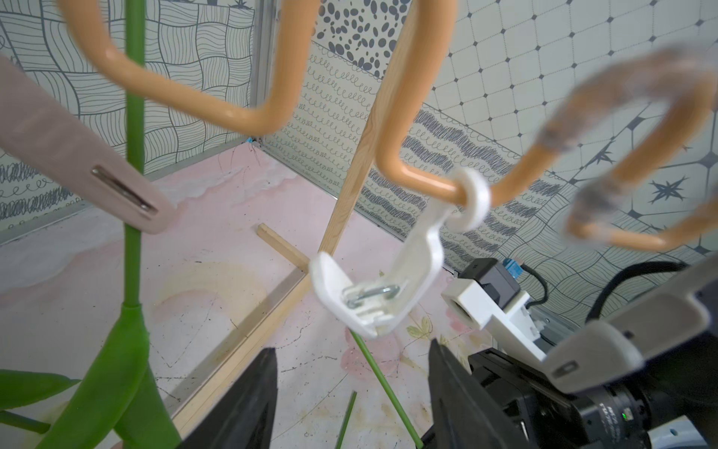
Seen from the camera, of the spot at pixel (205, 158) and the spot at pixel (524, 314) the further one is the spot at pixel (205, 158).
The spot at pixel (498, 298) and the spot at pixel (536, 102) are 393 mm apart.
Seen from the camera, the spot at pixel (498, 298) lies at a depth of 190 mm.
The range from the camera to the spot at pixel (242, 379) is 78 mm.
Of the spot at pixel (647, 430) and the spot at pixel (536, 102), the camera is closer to the spot at pixel (647, 430).
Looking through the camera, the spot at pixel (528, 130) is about 452 mm away.
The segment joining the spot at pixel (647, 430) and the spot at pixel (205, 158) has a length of 713 mm.
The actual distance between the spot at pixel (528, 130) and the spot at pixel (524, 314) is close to 385 mm.
